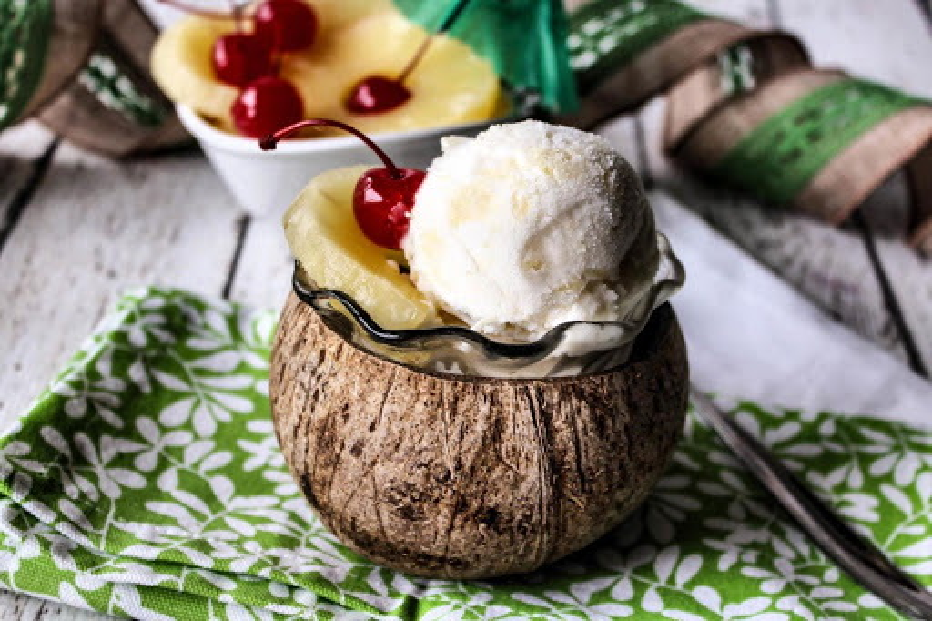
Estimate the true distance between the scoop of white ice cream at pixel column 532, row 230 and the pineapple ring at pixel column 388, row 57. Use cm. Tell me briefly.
Just about 22.0 cm.

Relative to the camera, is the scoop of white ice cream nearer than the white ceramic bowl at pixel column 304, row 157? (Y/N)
Y

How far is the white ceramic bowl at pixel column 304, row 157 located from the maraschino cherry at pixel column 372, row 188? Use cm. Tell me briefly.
I get 16.8 cm.

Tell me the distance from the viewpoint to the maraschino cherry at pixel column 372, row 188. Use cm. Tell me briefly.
Estimated at 43.0 cm.

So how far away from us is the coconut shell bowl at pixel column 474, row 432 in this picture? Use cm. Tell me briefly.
42.3 cm or so.

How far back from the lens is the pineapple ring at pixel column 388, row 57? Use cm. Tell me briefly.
It's about 62.0 cm away.

